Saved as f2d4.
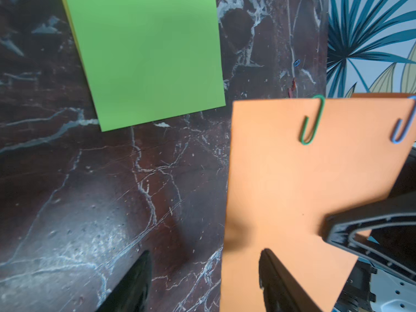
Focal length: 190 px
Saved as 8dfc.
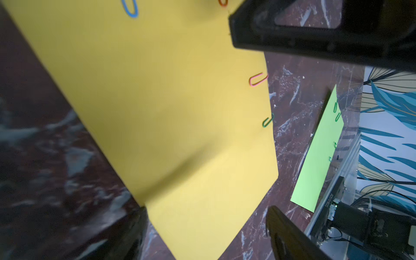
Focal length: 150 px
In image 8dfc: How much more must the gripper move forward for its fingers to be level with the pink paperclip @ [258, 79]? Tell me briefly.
That'd be 0.089 m.
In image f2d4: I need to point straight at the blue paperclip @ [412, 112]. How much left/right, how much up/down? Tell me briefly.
Approximately 0.098 m to the right and 0.064 m up.
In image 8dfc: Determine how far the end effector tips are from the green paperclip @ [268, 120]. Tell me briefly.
My estimate: 0.116 m.
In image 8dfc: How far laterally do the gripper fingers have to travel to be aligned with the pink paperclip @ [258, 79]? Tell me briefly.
It comes to 0.051 m to the right.
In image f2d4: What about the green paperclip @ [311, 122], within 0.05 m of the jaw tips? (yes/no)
no
